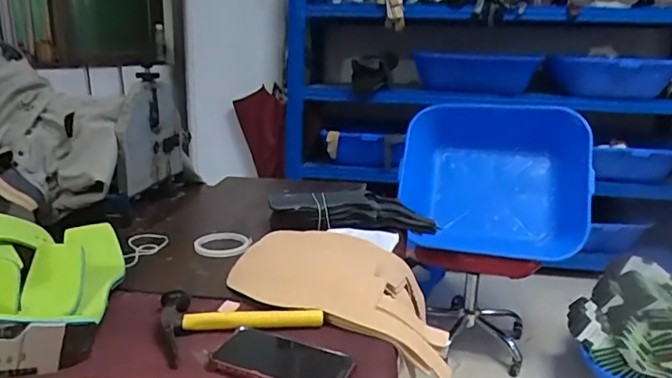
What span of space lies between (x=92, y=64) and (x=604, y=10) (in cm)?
209.4

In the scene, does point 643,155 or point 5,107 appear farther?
point 643,155

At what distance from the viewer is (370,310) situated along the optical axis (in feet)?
2.172

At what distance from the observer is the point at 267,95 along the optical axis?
2.627 meters

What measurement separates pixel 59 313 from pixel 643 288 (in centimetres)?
153.7

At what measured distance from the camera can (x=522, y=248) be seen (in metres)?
1.634

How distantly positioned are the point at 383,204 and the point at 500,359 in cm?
102.0

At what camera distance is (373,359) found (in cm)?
56.8

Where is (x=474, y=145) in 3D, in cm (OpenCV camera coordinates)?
(50.1, -15.8, 183.7)

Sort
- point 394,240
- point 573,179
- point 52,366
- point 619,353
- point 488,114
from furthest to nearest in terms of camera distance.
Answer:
point 488,114 → point 573,179 → point 619,353 → point 394,240 → point 52,366

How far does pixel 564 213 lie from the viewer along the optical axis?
5.394 ft

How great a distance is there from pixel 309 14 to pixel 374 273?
1.817 meters

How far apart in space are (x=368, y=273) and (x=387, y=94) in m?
1.705

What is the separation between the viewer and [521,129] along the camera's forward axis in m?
1.821

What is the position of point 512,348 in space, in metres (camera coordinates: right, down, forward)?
(0.591, 0.534, 1.703)

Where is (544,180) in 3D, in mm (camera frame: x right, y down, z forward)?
(706, -29, 1724)

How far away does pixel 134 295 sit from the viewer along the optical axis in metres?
0.687

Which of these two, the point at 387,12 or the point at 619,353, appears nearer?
the point at 619,353

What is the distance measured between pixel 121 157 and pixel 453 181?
1220 mm

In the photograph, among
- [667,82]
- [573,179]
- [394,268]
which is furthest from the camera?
[667,82]

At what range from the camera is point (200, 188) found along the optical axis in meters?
1.182

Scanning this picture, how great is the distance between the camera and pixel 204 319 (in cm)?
60.9

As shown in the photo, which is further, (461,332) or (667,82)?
(667,82)
